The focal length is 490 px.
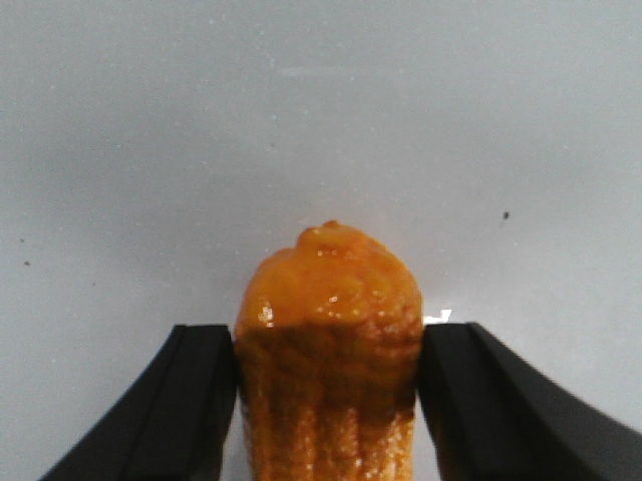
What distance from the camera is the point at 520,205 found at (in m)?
0.133

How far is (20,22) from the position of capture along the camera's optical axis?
0.421 ft

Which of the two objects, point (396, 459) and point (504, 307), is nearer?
point (396, 459)

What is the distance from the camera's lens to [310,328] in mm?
101

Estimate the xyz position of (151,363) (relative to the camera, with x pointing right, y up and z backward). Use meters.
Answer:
(-0.032, -0.026, -0.097)

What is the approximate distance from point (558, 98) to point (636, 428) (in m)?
0.102

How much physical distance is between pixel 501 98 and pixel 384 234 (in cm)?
4.6

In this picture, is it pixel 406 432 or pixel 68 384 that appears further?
pixel 68 384

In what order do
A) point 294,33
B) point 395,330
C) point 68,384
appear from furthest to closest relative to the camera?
1. point 68,384
2. point 294,33
3. point 395,330

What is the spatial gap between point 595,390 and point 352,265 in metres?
0.093

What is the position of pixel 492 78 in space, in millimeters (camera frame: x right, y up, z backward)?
(44, 38, -126)

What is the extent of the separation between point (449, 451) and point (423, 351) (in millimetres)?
23

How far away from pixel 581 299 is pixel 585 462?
82mm

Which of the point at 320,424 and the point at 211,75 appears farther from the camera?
the point at 211,75

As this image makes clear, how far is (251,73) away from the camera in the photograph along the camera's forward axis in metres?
0.128

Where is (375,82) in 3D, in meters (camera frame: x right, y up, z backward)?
(0.015, 0.038, -0.127)

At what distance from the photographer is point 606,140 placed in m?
0.128

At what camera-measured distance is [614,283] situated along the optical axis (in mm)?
137

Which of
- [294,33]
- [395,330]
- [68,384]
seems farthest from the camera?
[68,384]

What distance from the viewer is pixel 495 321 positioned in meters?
0.142

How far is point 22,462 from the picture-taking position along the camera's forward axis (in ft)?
0.535

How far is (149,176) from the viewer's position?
0.137m

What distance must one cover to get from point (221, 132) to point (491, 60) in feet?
0.235
